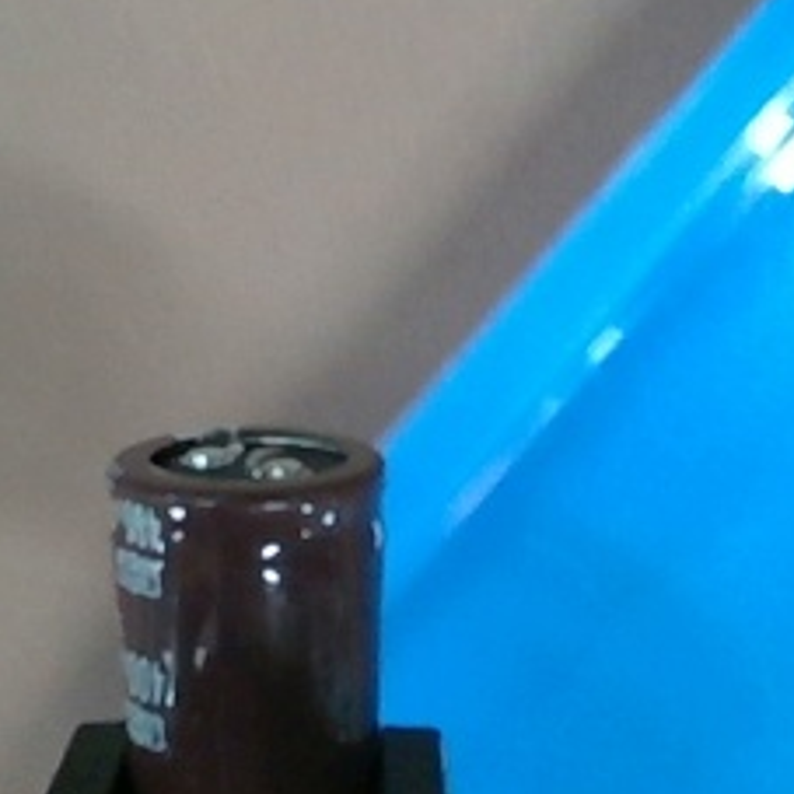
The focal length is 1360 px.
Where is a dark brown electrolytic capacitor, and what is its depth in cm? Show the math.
Location: (246, 694)
Edges: (131, 738), (379, 738)
Span in pixels = 379 - 131 = 248 px
Physical span ≈ 2.7 cm
Depth = focal length * physical span / span in pixels = 1360 * 2.7 / 248 = 14.8 cm
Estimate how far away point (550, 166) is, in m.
0.24
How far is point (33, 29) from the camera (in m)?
0.24
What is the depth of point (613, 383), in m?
0.24
